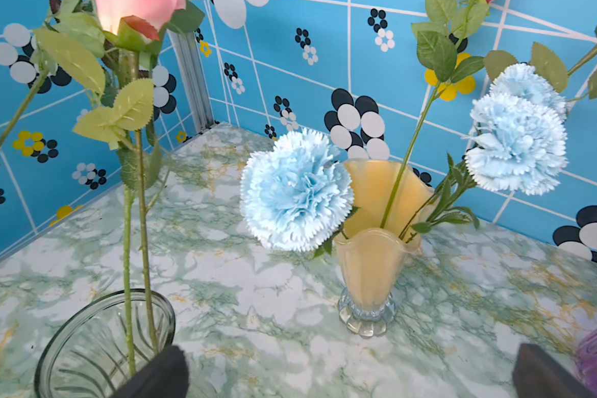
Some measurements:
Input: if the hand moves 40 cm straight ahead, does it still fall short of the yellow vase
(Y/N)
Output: N
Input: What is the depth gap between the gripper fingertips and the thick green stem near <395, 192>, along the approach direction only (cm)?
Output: Measured along the approach axis, the fingertips are short of the thick green stem near <395, 192> by 32.8 cm.
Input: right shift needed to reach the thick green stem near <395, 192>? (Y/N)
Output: Y
